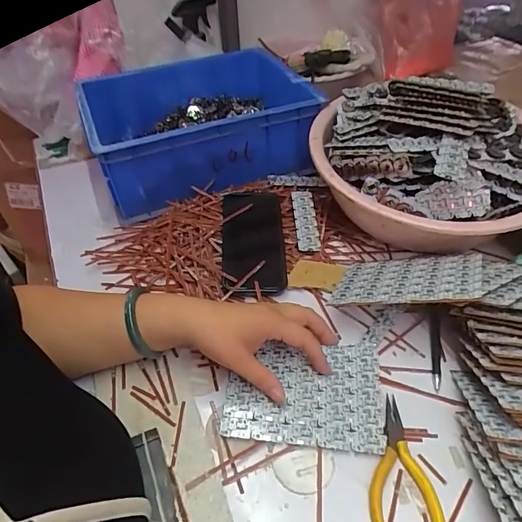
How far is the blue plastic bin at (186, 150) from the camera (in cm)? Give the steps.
Edge pixels: (90, 150), (325, 98)
True span ≈ 40.1 cm
Apparent span = √((325 − 90)² + (150 − 98)²) = 241 px
Focal length ≈ 420 px
Depth = focal length × true span / apparent span = 420 × 40.1 / 241 = 69.9 cm
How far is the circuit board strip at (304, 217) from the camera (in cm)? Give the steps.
Edge pixels: (301, 191), (310, 252)
True span ≈ 8.6 cm
Apparent span = √((310 − 301)² + (252 − 191)²) = 62 px
Depth = focal length × true span / apparent span = 420 × 8.6 / 62 = 58.3 cm
